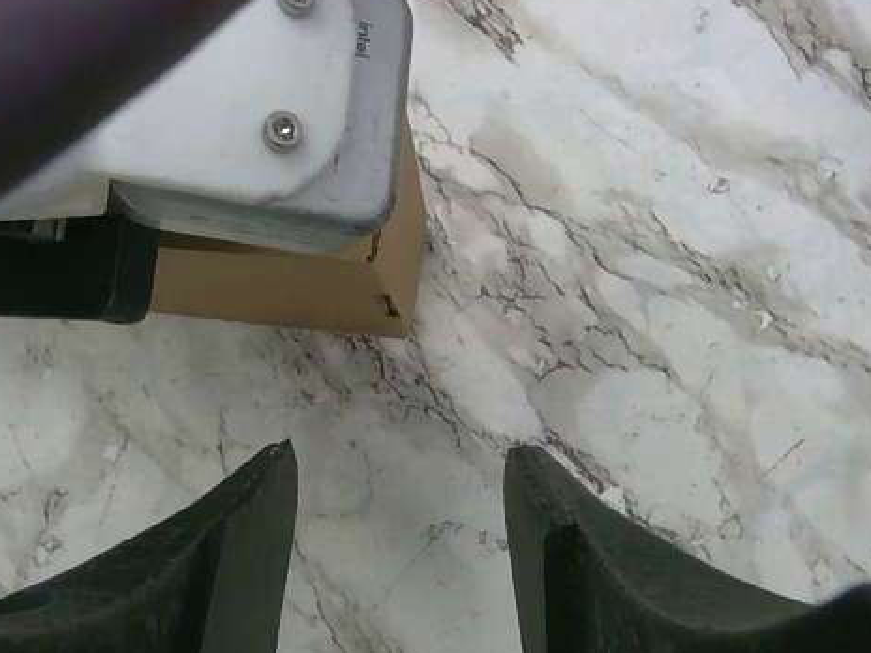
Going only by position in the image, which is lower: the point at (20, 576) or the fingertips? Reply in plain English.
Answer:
In the image, the point at (20, 576) appears lower than the fingertips.
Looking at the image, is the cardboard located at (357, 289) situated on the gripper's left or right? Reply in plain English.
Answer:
To line up with the cardboard, the gripper must shift left.
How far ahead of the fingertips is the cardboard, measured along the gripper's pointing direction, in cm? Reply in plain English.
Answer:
The gripper's remaining advance to be level with the cardboard is 9 centimeters.
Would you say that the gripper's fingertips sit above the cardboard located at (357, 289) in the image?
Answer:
No.
